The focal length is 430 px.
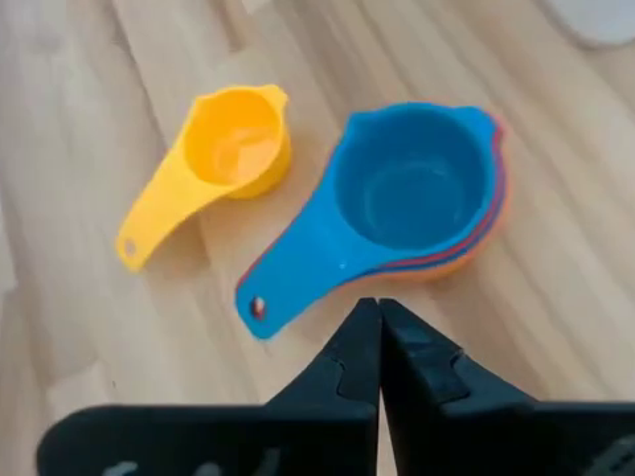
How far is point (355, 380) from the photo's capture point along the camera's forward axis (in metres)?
0.064

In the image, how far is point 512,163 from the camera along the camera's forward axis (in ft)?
0.782

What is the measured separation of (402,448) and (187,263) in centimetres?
22.4

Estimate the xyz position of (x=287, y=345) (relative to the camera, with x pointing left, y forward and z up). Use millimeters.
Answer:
(17, 248, -62)

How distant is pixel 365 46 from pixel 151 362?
9.61 inches

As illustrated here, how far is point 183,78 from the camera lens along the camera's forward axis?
319 millimetres

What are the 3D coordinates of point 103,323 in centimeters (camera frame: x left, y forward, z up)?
(13.8, 28.5, -5.5)

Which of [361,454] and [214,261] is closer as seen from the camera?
[361,454]

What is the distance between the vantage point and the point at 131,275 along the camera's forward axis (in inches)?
11.35

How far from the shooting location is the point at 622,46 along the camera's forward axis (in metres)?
0.238

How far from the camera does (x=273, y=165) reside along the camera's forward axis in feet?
0.812

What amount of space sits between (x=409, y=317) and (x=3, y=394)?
1.034 feet

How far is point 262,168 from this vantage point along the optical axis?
243 mm

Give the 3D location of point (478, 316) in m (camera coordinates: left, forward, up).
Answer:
(-0.086, 0.223, -0.042)

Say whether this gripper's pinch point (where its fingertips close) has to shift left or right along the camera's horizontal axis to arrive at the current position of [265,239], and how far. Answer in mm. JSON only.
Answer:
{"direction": "left", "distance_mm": 48}

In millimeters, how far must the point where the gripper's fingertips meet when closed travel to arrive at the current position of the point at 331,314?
139

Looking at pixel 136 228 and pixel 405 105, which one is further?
pixel 136 228

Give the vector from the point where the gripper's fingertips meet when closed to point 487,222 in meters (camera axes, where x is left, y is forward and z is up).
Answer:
(-0.058, 0.077, 0.026)

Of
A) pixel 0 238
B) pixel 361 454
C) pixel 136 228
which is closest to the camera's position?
pixel 361 454

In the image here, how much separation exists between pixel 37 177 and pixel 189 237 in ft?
0.473

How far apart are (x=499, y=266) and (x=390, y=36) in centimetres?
16.5

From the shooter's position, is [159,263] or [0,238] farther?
[0,238]

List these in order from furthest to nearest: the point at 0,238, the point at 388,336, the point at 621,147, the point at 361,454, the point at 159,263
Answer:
the point at 0,238
the point at 159,263
the point at 621,147
the point at 388,336
the point at 361,454

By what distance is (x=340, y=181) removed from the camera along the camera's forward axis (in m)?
0.202

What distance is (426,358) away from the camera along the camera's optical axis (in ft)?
0.235

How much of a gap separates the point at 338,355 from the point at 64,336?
0.281 m

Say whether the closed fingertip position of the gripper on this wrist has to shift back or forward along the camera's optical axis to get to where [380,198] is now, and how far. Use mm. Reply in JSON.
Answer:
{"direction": "forward", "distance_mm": 115}
